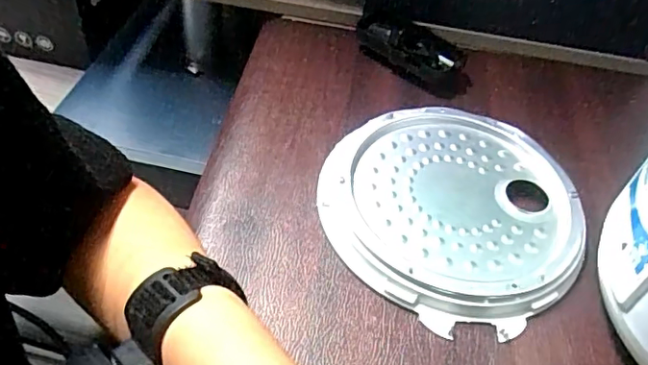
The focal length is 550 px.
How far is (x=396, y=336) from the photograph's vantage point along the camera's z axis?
0.359 m

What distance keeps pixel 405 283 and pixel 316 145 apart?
15.4 cm

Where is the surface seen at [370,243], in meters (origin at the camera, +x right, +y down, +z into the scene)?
(0.033, 0.043, 0.390)

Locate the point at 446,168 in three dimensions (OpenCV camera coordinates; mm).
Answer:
(99, -11, 449)

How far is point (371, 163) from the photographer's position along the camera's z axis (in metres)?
0.436

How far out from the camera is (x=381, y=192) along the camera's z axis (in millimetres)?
421

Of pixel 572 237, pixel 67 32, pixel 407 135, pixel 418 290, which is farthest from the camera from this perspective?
pixel 67 32

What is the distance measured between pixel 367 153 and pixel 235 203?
0.365 feet

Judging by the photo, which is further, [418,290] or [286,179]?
[286,179]

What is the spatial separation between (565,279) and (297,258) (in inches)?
7.35

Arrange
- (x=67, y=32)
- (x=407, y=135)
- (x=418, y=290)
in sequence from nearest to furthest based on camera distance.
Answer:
(x=418, y=290) < (x=407, y=135) < (x=67, y=32)

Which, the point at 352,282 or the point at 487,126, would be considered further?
the point at 487,126

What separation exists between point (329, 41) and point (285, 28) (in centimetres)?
5.2

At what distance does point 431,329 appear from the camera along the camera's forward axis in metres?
0.363

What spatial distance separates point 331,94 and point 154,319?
0.301m

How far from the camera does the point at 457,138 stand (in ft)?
1.544

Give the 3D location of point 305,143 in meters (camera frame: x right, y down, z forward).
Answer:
(-0.016, -0.033, 0.471)

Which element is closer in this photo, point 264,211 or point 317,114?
point 264,211

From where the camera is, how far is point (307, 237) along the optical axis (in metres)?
0.404

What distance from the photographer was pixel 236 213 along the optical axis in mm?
410

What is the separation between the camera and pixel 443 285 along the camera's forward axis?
364 millimetres

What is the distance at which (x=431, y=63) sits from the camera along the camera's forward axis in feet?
1.800

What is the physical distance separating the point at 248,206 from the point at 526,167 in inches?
8.96
